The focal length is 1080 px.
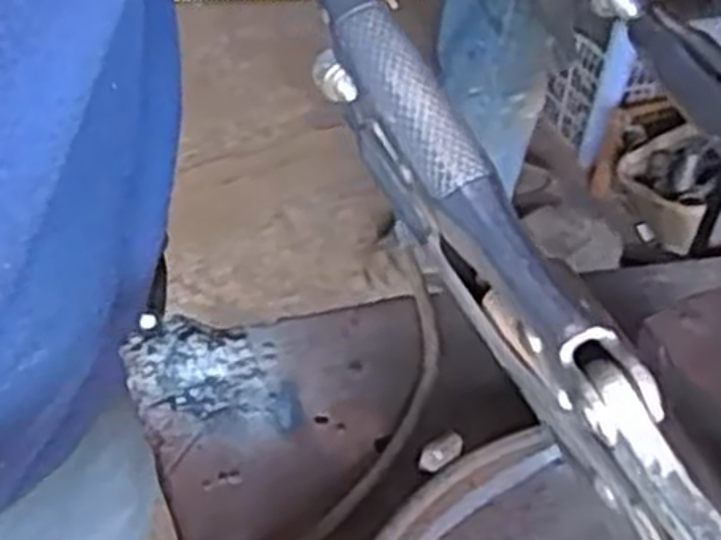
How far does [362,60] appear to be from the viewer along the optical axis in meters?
0.234

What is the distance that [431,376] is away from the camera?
0.337 m

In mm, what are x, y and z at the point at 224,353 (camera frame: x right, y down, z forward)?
(-43, 26, 333)

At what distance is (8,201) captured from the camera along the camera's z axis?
0.708 ft

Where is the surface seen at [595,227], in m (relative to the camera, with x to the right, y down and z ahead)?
(0.345, -0.063, 1.647)

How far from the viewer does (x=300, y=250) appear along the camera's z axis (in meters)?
1.626

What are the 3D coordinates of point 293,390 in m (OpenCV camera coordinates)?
(-0.021, 0.037, 0.331)

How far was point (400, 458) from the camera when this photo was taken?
0.312m

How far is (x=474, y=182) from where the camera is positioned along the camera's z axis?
0.217 m

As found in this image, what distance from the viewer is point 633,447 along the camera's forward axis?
0.176 meters

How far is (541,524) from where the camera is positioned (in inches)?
12.04

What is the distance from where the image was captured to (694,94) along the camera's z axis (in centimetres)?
27.1
